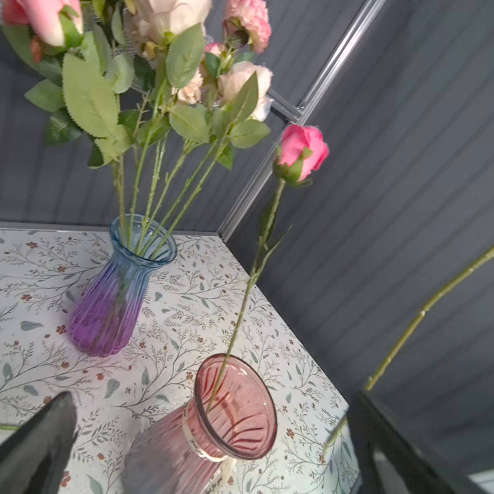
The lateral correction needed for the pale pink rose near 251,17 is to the right.
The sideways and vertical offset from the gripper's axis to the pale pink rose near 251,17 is 6 centimetres to the right and 18 centimetres up.
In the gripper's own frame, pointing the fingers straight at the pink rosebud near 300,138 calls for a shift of 10 centimetres to the right and 5 centimetres up.
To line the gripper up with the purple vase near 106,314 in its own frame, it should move 16 centimetres to the left and 18 centimetres down.
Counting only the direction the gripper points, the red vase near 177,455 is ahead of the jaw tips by 11 centimetres.
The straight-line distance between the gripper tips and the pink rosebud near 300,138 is 27 centimetres.
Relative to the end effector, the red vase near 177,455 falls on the left.
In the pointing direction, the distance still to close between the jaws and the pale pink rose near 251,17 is 40 centimetres.
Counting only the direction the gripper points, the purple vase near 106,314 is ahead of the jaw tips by 27 centimetres.
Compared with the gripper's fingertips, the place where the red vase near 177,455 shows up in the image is lower.
